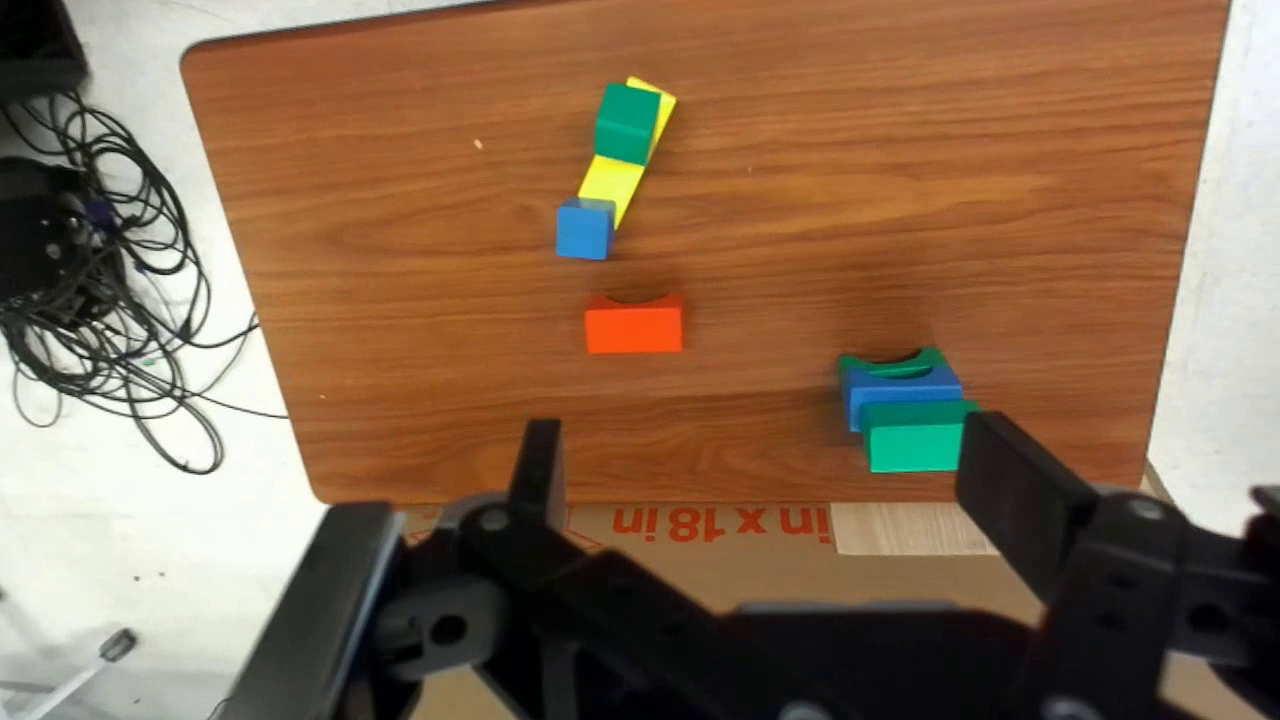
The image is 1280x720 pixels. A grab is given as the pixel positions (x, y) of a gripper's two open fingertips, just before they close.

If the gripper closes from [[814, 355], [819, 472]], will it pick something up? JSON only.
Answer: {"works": false, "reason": "misses"}

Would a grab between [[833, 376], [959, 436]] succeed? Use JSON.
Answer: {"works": true}

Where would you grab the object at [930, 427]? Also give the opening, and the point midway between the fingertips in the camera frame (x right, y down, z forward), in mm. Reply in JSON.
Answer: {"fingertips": [[821, 411], [972, 418]], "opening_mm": 85, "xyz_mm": [150, 31, 434]}

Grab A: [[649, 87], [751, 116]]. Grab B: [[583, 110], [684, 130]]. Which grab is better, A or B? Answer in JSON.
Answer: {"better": "B", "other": "finger_hits_object"}

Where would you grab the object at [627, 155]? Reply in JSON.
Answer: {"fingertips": [[588, 111], [678, 135]]}

